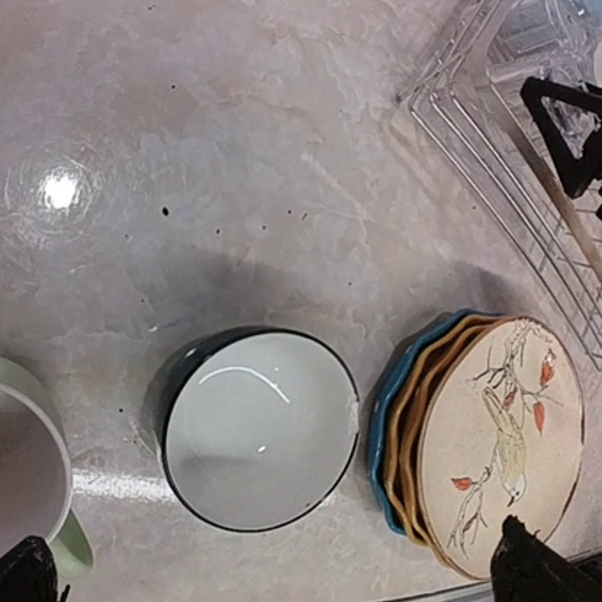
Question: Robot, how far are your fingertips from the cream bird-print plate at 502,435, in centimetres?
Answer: The cream bird-print plate at 502,435 is 31.7 cm away.

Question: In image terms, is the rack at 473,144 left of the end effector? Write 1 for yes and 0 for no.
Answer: 0

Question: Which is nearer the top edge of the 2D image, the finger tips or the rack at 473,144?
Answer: The rack at 473,144 is nearer the top of the 2D image than the finger tips.

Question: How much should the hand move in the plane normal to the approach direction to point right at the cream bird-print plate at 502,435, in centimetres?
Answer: It's 17.9 cm right and 15.2 cm down.

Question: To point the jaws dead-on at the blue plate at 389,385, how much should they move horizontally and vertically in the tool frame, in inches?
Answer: You'd move 3.4 in right and 4.5 in down.

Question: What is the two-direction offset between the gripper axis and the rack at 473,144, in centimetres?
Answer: It's 17.6 cm right and 4.1 cm up in the gripper's frame.

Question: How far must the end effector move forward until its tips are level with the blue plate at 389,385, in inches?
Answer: 9.2 in.

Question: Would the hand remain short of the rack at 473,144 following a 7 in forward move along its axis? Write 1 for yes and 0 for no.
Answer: 1

